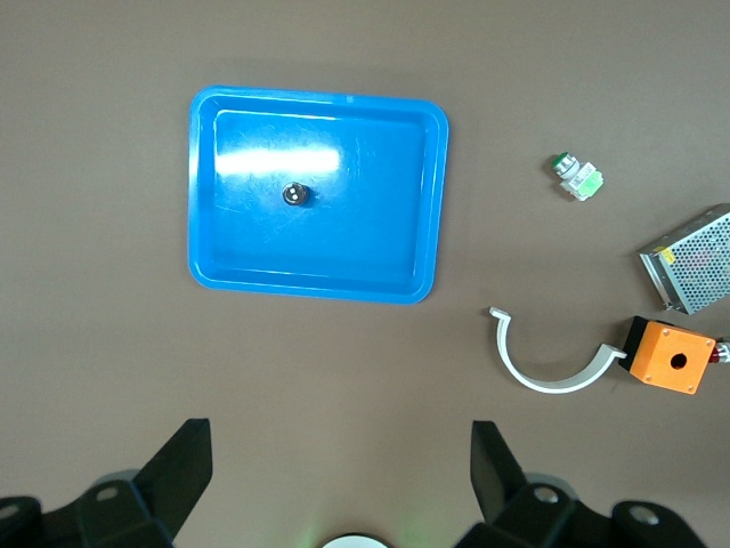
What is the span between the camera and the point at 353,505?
68.7cm

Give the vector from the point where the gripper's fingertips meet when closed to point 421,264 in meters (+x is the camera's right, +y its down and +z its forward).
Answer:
(0.082, -0.082, 0.438)

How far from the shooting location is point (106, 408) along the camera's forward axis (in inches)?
26.29

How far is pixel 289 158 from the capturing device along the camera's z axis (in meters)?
0.597

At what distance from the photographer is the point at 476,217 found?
607 mm

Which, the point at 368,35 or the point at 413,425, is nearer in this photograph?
the point at 368,35

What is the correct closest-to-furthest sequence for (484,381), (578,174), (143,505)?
(143,505), (578,174), (484,381)

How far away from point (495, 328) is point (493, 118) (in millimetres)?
289

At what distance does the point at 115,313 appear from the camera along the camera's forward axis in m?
0.642

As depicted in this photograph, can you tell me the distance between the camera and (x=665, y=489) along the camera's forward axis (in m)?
0.671

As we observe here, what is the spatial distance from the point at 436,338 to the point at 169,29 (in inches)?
21.66

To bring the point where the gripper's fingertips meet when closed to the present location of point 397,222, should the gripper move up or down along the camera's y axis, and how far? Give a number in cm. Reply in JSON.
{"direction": "up", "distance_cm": 14.0}

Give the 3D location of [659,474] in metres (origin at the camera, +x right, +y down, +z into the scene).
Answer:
(0.443, 0.297, 0.667)

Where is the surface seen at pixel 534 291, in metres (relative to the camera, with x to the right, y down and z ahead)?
(0.234, 0.018, 0.623)

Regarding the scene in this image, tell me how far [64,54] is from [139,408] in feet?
1.654

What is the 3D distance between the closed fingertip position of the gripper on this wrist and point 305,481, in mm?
582

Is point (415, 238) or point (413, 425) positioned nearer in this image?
point (415, 238)

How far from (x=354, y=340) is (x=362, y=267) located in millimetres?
108

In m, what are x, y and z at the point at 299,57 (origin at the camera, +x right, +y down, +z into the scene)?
(-0.091, -0.290, 0.577)

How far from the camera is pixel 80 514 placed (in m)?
0.098

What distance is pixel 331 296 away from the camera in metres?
0.604

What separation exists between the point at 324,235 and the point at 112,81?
349 mm

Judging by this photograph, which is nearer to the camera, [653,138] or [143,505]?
[143,505]

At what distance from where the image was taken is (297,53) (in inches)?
22.66

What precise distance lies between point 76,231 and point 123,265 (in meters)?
0.080

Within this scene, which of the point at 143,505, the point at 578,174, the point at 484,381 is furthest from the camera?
the point at 484,381

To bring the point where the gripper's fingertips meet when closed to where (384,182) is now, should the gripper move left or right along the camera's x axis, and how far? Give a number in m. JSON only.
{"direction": "right", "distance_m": 0.032}
